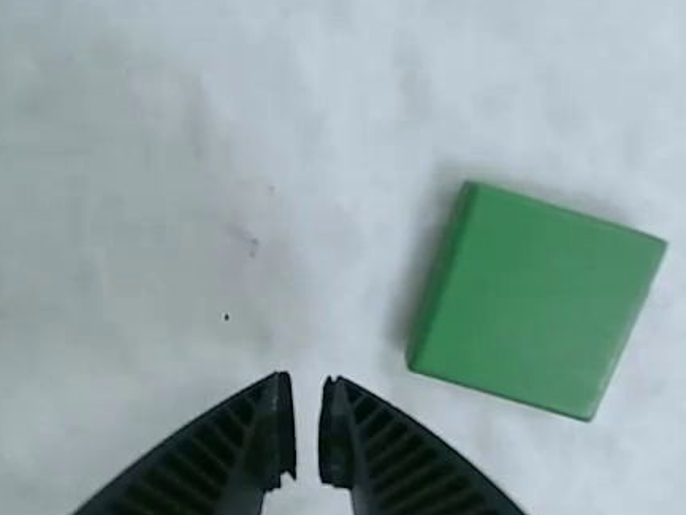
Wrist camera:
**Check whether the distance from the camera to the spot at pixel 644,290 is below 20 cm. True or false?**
True

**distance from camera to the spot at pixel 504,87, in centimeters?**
12.7 cm

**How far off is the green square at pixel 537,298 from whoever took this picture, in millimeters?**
127 mm

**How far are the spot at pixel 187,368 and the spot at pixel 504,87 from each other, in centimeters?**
7.8 cm

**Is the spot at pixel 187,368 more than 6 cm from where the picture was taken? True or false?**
True

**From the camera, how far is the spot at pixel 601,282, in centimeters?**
12.6 cm

